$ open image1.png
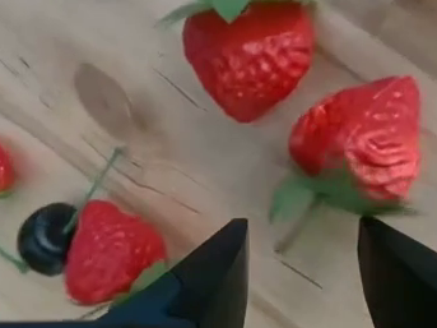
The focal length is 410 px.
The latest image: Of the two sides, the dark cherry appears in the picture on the left.
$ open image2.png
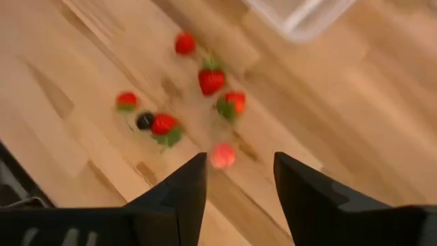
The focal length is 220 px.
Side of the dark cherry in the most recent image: left.
